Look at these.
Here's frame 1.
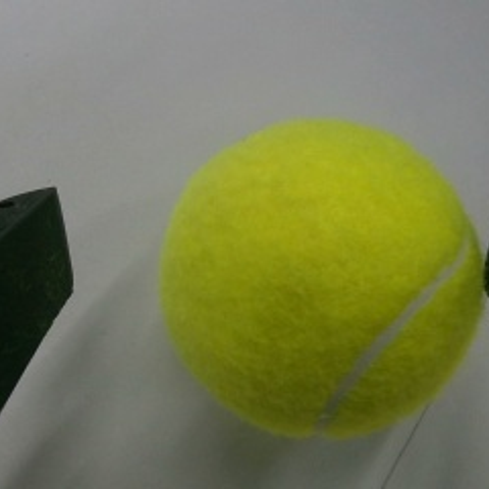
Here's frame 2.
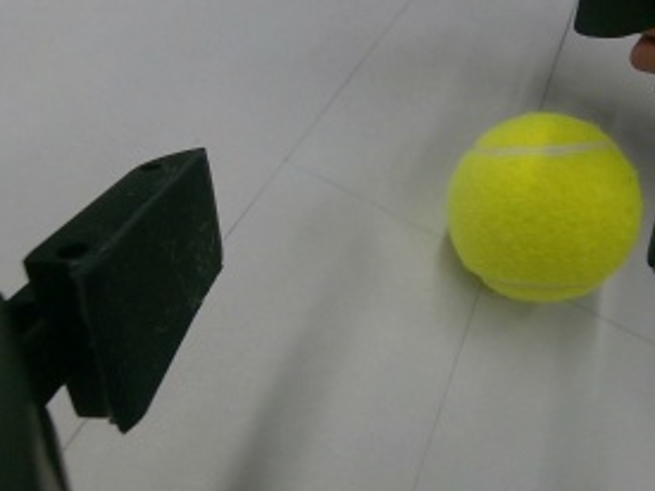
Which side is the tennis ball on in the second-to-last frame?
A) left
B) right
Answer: B)
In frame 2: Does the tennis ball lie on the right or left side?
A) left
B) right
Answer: B)
